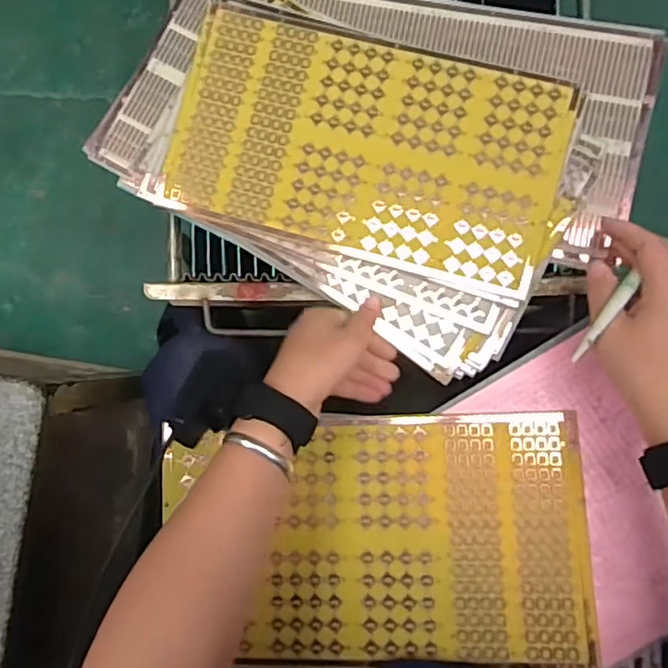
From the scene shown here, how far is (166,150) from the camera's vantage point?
50.2 centimetres

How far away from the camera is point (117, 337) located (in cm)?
100.0

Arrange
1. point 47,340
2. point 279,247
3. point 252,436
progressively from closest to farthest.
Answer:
1. point 252,436
2. point 279,247
3. point 47,340

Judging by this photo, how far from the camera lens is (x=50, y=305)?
97.7cm

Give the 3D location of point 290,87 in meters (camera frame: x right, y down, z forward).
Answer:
(-0.038, -0.210, 0.506)

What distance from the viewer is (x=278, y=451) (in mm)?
387

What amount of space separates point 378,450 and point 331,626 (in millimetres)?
137

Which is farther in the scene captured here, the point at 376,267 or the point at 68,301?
the point at 68,301

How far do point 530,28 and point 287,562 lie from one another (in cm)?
48.0

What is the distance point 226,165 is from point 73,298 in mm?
600

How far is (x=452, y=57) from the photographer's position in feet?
1.659

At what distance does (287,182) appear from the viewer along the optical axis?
1.648 feet

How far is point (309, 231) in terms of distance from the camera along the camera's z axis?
50.4 cm

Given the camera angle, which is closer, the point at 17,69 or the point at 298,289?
the point at 298,289

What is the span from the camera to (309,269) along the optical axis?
1.651ft

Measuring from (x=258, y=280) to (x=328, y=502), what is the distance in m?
0.196

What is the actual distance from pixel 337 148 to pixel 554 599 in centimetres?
38.9

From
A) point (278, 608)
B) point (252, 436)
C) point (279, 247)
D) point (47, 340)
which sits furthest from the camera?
point (47, 340)

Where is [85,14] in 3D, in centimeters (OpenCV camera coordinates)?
(-44.0, -56.4, 101.2)

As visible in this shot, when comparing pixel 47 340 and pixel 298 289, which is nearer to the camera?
pixel 298 289

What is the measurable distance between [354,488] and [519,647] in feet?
0.531

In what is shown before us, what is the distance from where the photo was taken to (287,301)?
1.723 ft

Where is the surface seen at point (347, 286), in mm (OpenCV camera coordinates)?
(10, -40, 502)
